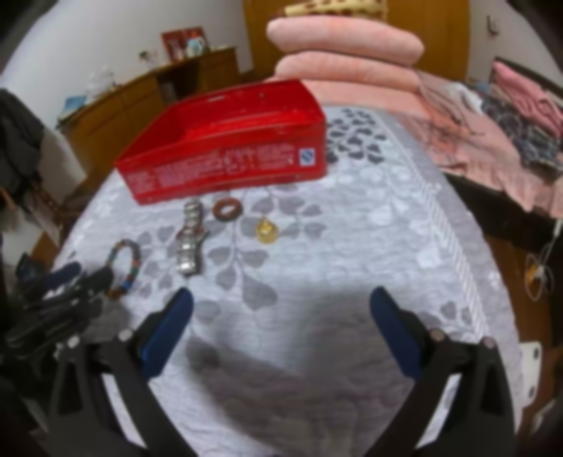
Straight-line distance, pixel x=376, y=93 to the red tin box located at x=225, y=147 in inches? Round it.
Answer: 29 inches
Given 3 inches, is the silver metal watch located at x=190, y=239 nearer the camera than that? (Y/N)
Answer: N
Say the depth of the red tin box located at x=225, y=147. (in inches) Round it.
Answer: 8 inches
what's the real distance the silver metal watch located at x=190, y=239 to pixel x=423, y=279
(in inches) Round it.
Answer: 8 inches
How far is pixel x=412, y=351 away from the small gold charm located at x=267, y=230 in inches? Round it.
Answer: 6 inches
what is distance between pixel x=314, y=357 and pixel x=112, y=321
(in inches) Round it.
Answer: 7 inches
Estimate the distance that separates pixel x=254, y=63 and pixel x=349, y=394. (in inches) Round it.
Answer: 171 inches
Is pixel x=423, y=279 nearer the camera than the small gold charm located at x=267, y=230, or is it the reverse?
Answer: pixel x=423, y=279
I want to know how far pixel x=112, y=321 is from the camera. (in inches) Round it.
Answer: 5 inches
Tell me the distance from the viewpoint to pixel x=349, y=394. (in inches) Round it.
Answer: 4 inches
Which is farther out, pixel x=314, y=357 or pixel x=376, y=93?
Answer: pixel x=376, y=93
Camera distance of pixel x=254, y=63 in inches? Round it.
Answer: 120 inches
